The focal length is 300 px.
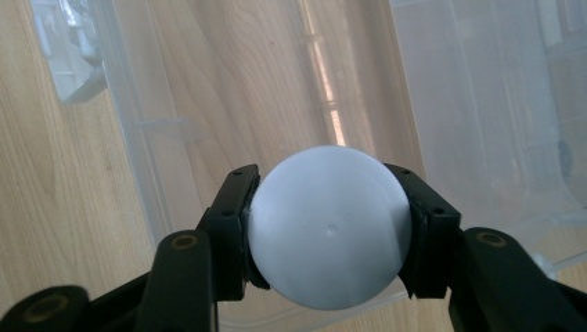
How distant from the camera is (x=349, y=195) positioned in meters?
0.078

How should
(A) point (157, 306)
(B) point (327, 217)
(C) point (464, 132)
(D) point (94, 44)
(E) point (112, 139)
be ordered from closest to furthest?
1. (A) point (157, 306)
2. (B) point (327, 217)
3. (D) point (94, 44)
4. (E) point (112, 139)
5. (C) point (464, 132)

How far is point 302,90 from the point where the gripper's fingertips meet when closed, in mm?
132

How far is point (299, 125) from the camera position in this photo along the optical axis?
227 mm

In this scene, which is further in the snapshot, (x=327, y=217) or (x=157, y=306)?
(x=327, y=217)

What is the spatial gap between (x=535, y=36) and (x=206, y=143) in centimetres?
29.8

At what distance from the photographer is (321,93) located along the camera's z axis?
0.230 meters

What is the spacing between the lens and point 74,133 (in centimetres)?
19.9

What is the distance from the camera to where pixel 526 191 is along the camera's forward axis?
10.50 inches

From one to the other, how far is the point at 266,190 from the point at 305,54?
0.570 feet

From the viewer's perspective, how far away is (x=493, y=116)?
0.848 ft

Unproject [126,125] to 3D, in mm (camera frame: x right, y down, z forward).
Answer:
(-114, -29, 205)

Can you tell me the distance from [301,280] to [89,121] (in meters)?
0.196

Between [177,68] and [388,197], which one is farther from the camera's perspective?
[177,68]

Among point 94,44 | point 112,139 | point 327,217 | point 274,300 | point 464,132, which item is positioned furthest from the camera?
point 464,132

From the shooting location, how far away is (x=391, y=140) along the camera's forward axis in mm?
241

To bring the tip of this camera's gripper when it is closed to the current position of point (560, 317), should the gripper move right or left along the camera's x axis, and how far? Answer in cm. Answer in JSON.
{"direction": "right", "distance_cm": 3.4}

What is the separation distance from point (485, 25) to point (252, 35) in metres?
0.199

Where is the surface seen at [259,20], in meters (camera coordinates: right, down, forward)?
(-0.024, -0.108, 0.220)

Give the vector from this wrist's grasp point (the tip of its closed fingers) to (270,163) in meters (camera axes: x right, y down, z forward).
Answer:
(-0.025, -0.011, 0.111)

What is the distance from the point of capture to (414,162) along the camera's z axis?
9.66 inches

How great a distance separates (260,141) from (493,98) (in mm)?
205

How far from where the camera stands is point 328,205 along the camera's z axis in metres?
0.077

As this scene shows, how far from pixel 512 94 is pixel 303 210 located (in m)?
0.275

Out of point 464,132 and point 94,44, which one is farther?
point 464,132

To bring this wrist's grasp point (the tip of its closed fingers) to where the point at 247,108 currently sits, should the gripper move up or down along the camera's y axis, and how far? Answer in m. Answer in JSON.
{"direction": "up", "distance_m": 0.051}

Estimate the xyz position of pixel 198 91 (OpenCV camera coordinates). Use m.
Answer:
(-0.067, -0.054, 0.214)
